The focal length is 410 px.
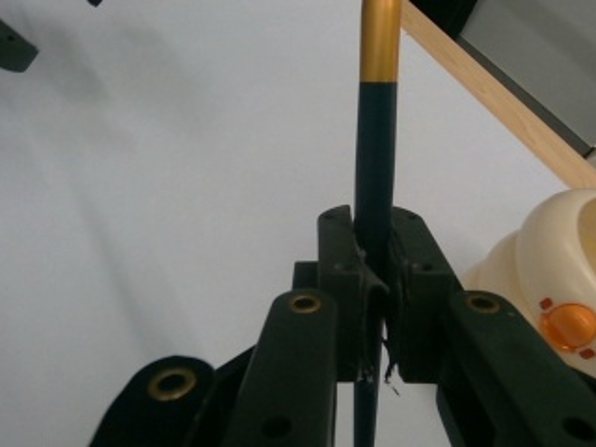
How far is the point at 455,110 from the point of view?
377 millimetres

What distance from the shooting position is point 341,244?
88 mm

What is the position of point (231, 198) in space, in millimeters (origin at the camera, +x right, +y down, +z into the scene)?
(-42, -16, 264)

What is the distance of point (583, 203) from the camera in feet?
0.572

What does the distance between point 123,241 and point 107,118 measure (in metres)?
0.100

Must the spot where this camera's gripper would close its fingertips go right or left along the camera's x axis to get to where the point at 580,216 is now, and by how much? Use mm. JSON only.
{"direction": "right", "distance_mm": 120}

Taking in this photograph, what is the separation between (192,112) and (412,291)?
0.870 feet

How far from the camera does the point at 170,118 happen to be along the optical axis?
29.4 centimetres

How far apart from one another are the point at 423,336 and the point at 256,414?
0.039 metres

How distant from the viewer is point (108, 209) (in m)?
0.242

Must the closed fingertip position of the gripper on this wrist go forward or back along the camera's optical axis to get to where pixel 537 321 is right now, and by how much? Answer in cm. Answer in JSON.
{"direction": "forward", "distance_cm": 5.1}

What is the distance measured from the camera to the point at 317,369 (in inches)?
2.24

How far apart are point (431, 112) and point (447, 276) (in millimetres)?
326

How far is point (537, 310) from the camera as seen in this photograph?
16.2 cm

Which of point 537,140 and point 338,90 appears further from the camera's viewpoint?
point 537,140

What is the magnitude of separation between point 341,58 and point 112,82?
8.02 inches

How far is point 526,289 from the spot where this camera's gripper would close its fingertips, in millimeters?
104

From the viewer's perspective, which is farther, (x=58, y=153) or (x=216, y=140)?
(x=216, y=140)

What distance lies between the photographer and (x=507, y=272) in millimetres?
191

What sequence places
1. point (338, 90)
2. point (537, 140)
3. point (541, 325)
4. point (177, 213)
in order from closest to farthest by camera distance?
point (541, 325), point (177, 213), point (338, 90), point (537, 140)

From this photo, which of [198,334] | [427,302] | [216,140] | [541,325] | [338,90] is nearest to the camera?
[427,302]

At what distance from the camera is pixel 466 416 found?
0.063 m

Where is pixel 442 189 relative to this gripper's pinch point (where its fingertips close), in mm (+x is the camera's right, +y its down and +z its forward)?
(95, -33, 196)

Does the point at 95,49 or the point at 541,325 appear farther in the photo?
the point at 95,49

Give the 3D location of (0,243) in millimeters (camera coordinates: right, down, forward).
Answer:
(-151, 10, 218)

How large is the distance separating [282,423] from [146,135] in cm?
26.5

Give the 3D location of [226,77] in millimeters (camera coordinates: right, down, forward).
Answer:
(-57, -119, 335)
